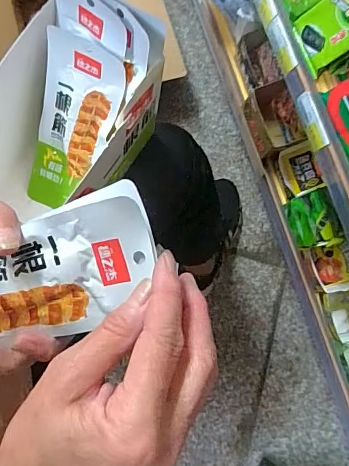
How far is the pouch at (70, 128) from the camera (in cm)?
39.6
